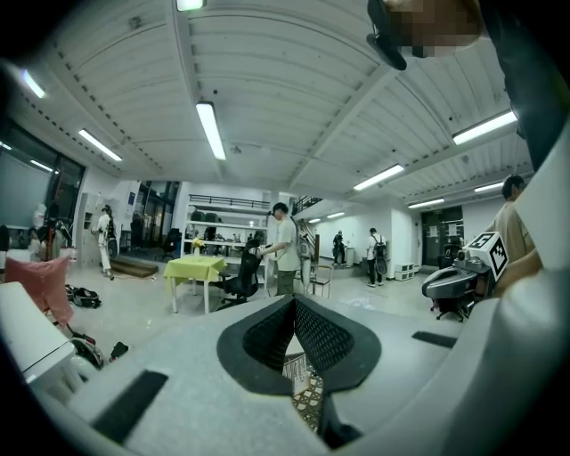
### Estimate the real-world distance between the surface at (277, 176) and the surface at (305, 171). (Unit: metres) Return JSON.
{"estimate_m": 1.00}

### So how far away from us is the surface at (373, 300) in this picture (metres)? Return JSON.
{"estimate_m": 2.30}

### distance from the surface at (395, 270) to the surface at (276, 120) (metres)? Return JSON.
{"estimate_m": 5.10}

### how far is it the surface at (373, 300) to the surface at (394, 227)
(Unit: metres) Return JSON.
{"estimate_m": 2.66}

